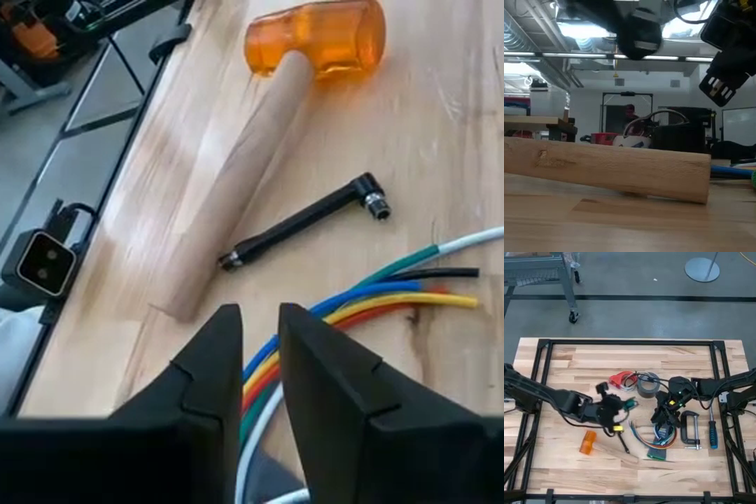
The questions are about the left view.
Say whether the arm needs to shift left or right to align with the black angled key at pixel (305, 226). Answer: right
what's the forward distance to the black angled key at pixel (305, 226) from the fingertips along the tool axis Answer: about 169 mm
